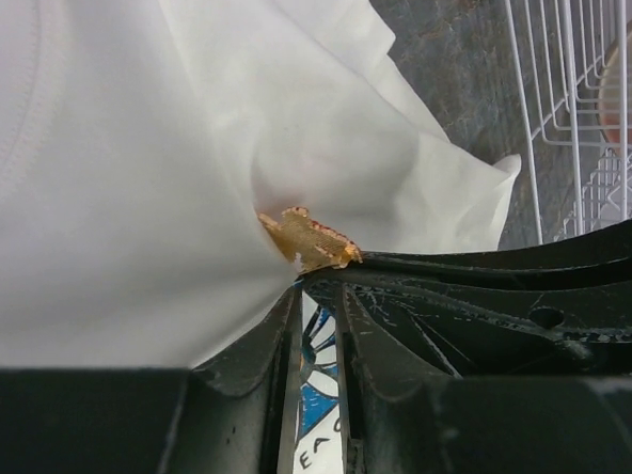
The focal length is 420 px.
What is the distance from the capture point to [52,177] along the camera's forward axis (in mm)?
109

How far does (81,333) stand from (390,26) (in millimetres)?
194

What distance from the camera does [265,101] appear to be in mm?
146

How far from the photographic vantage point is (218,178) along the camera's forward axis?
135mm

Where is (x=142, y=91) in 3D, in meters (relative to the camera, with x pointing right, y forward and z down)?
(-0.048, 0.117, -0.041)

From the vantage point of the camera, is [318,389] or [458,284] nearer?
[458,284]

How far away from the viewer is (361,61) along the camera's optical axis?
0.187 m

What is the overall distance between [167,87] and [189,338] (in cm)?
8.1

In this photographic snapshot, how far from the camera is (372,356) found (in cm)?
8.5

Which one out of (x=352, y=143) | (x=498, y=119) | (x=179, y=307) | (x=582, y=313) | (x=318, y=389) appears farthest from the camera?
(x=498, y=119)

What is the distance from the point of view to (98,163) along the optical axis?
11.5 cm

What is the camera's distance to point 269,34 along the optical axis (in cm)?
14.0

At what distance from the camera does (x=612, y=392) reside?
0.105 ft

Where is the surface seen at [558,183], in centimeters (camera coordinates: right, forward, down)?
(24.8, 42.1, -5.5)

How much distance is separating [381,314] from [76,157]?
10.2 centimetres

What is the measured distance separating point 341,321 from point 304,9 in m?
0.118

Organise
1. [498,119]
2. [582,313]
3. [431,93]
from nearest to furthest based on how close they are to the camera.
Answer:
[582,313] < [431,93] < [498,119]

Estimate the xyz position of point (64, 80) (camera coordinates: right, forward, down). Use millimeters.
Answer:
(-64, 107, -40)

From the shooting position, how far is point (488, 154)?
1.003 ft

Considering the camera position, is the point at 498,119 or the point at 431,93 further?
the point at 498,119

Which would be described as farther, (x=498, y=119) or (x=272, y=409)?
(x=498, y=119)

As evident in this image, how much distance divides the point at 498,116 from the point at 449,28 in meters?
0.088

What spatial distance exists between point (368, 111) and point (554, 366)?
4.39 inches
